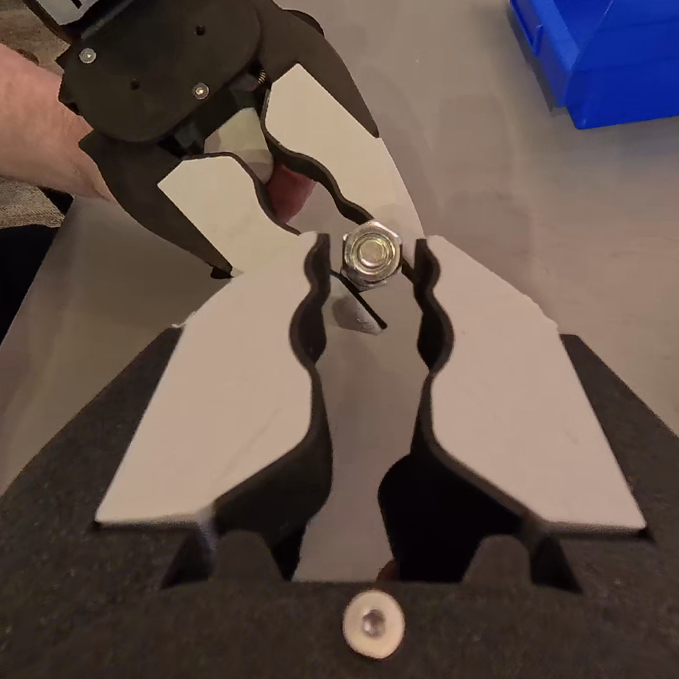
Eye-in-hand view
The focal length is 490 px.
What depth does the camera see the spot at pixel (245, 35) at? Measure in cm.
16.8 cm
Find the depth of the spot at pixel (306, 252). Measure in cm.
11.4 cm
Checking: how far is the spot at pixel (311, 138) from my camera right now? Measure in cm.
17.0 cm
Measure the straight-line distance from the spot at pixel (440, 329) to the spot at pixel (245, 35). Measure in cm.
14.0 cm
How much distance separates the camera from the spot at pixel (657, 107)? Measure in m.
0.299 m
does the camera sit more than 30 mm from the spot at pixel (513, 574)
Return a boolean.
true
